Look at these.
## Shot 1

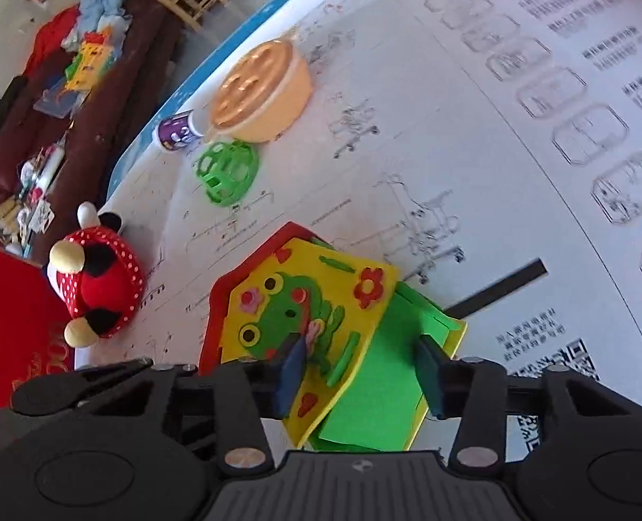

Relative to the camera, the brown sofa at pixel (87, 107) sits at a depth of 63.9 in.
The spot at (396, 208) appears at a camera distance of 9.3 in.
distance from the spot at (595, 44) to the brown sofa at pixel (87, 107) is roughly 81.2 in
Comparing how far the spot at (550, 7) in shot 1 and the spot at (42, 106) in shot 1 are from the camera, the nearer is the spot at (550, 7) in shot 1.
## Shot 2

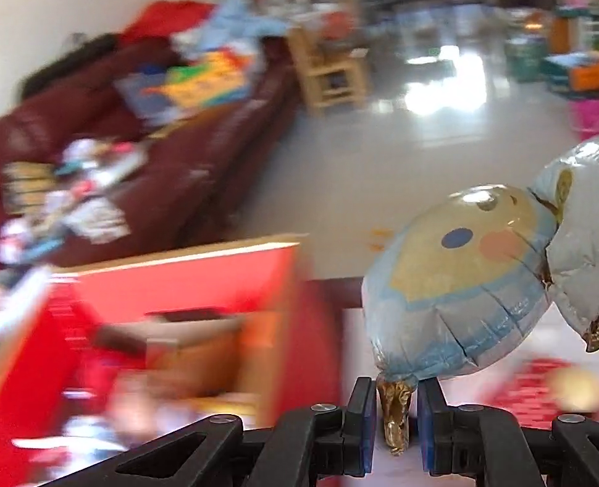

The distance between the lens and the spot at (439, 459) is 3.6 in.
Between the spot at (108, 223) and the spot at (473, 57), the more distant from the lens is the spot at (473, 57).
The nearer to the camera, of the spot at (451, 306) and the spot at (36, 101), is the spot at (451, 306).
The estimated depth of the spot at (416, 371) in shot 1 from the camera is 5.1 in.
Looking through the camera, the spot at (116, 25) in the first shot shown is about 71.6 in away.
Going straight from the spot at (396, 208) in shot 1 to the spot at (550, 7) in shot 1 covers 7.6 in.
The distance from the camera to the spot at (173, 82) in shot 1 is 82.2 in.
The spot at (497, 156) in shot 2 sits 72.2 in from the camera.
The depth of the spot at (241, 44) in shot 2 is 92.0 in.
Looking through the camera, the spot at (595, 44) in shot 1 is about 7.0 in away.
